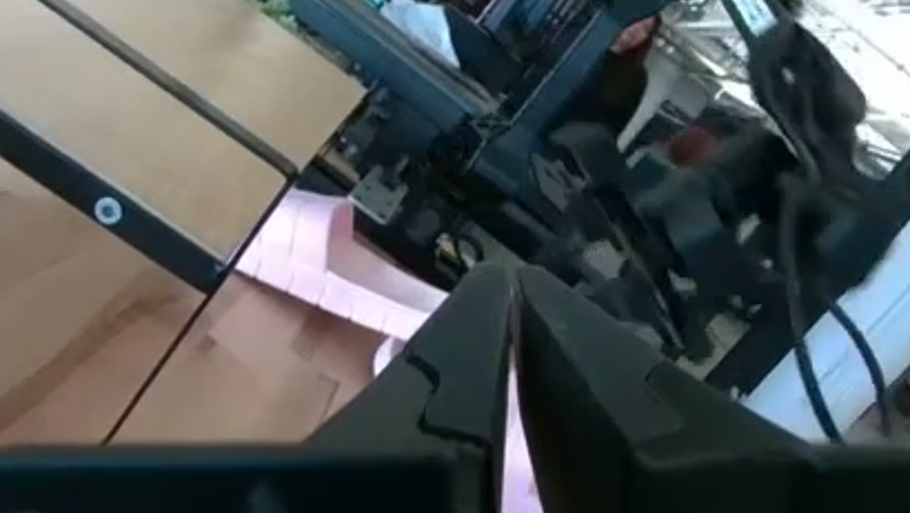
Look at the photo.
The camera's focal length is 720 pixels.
Question: If the hand keeps moving straight where it points, how far until the fingertips are level with the pink slide (centimetres)? No need to be exact.
Answer: 32

Question: Relative to my fingertips, how far to the side is the pink slide (centimetres)? No need to be exact.
Answer: left 10

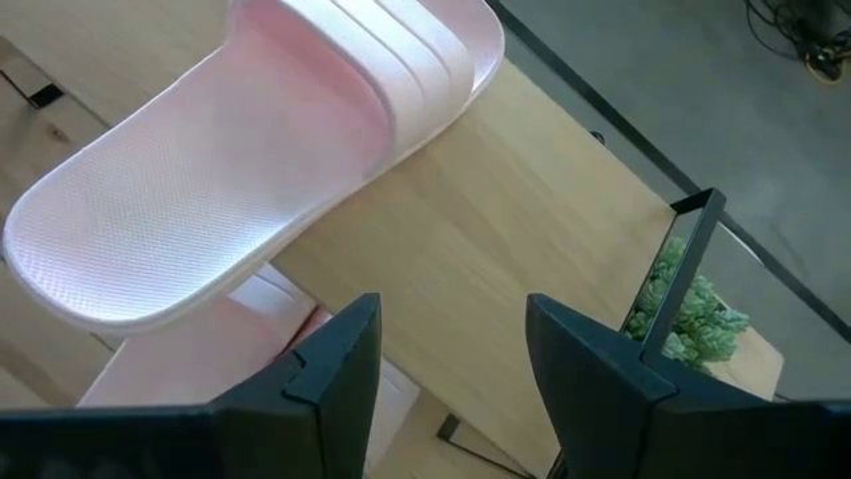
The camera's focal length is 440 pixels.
Question: If the hand keeps moving straight where it points, how far until the fingertips are level with the green plant (centimetres)? No need to be exact.
Answer: 16

Question: Relative to my fingertips, how far to the side is the green plant (centimetres)? No need to be exact.
Answer: right 19

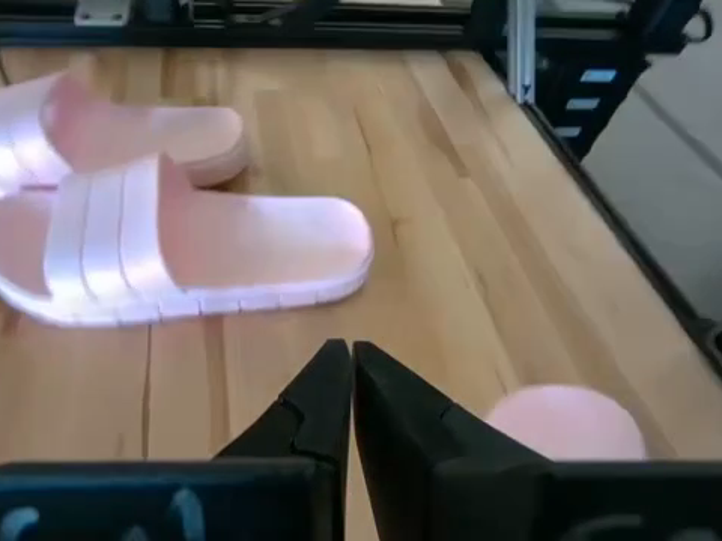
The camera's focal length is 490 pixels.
Question: If the hand keeps moving straight where it points, how far until the fingertips are level with the pink slide at (36, 132) (centimetres)? No need to be exact.
Answer: 23

Question: Relative to my fingertips, how far to the side is the wide strap at (3, 157) (centimetres)? No need to be exact.
Answer: left 21

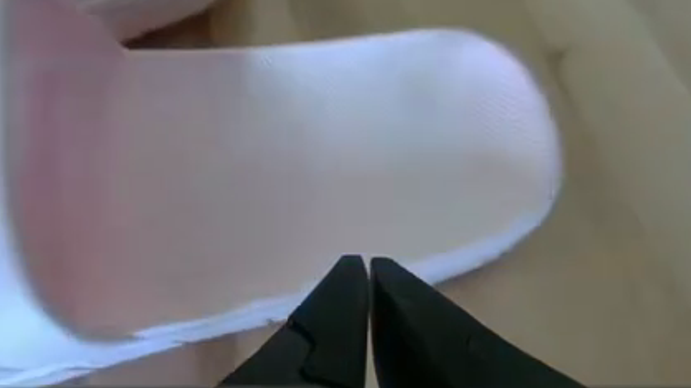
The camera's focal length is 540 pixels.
Question: Relative to my fingertips, how far to the side is the pale pink slide at (7, 256) (centimetres)? No need to be exact.
Answer: left 7

